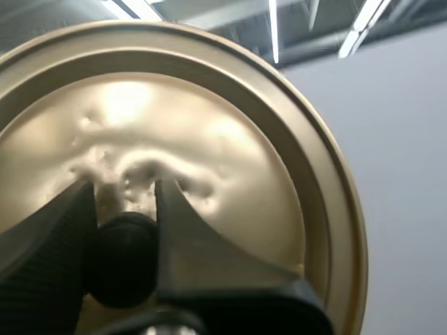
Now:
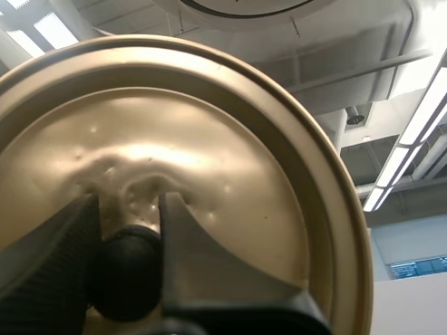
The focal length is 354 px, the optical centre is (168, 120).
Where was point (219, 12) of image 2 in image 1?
out of view
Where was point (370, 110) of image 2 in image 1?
out of view
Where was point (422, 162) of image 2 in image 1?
[401, 3]
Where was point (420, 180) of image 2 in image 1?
[395, 23]
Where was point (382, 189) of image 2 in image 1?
[357, 33]
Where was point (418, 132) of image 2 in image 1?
out of view
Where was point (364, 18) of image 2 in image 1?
out of view
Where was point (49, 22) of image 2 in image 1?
out of view
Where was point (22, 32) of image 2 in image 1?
out of view
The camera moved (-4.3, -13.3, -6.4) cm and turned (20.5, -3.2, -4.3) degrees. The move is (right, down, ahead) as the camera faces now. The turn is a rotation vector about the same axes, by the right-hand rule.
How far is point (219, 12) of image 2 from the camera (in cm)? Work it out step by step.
Same point in image 1: out of view, so can't triangulate
Estimated depth ≈ 122.9 cm
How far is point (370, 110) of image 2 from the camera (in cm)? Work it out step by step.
Same point in image 1: out of view, so can't triangulate
Estimated depth ≈ 251.7 cm
